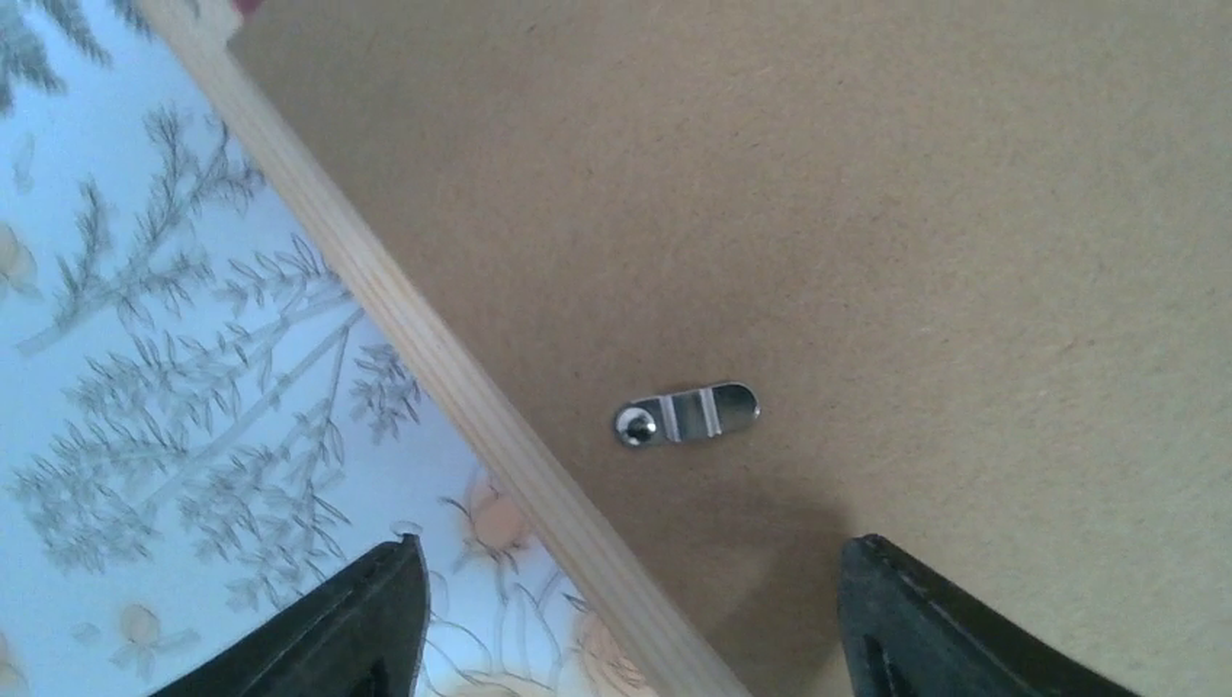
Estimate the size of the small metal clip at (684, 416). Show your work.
True span ≈ 2.4 cm
Opposite edges: (615, 430), (757, 403)
Apparent span = sqrt((757 - 615)^2 + (430 - 403)^2) = 145 px
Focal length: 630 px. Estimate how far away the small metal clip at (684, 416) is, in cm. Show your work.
Depth = focal length * true span / apparent span = 630 * 2.4 / 145 = 10.4 cm
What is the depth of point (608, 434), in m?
0.108
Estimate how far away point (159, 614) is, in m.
0.141
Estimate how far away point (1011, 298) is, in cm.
10.3
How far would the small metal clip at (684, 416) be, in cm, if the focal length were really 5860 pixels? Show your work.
Depth = focal length * true span / apparent span = 5860 * 2.4 / 145 = 97.0 cm
